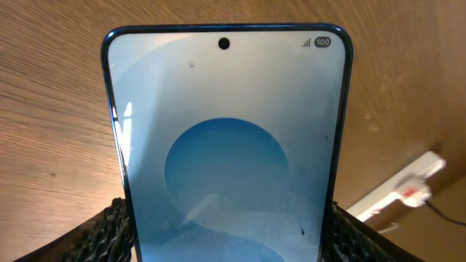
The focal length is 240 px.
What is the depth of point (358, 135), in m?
0.323
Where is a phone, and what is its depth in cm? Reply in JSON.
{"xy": [227, 92], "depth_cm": 7.1}
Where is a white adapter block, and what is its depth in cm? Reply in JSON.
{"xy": [427, 164], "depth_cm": 44.9}
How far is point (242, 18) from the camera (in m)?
0.163
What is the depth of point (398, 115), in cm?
32.5
